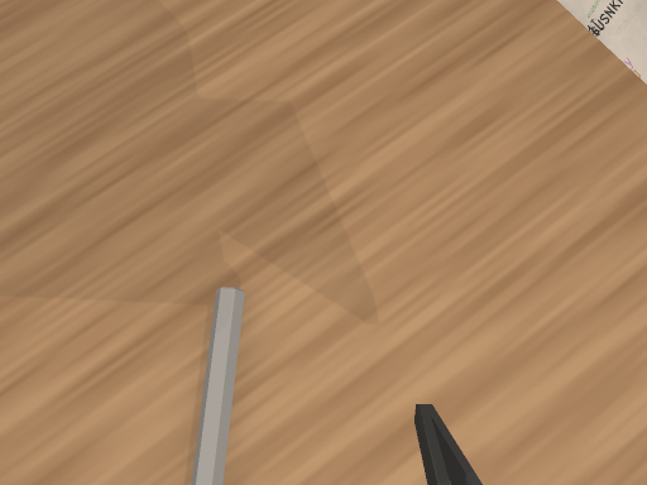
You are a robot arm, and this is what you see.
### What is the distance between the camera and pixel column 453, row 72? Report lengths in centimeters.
I'd estimate 18.3 cm.

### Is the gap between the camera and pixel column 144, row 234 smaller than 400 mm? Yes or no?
Yes

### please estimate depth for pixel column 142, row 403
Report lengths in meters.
Maybe 0.154 m.

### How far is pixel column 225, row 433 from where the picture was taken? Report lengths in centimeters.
Looks like 14.7 cm.

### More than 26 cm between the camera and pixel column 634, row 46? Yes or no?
Yes

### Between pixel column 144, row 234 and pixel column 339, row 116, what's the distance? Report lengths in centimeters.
Estimated: 7.5 cm.

